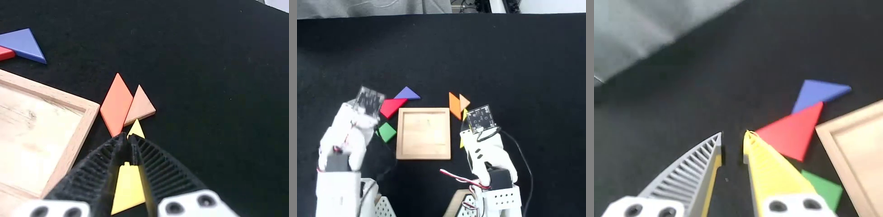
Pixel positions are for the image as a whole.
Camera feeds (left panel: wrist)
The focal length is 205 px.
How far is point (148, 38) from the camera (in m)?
0.246
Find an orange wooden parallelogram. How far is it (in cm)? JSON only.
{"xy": [116, 105], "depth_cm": 18.9}
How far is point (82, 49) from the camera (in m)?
0.220
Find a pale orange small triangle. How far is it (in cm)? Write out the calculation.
Location: (139, 107)
Opposite edges: (131, 105), (154, 113)
Size in the image = √((154 - 131)² + (113 - 105)²) = 24 px
Real size ≈ 2.3 cm
Distance = focal length · real size / size in the image = 205 · 2.3 / 24 = 19.6 cm
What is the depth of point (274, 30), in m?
0.306
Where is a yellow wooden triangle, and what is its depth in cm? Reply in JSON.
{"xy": [128, 190], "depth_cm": 15.8}
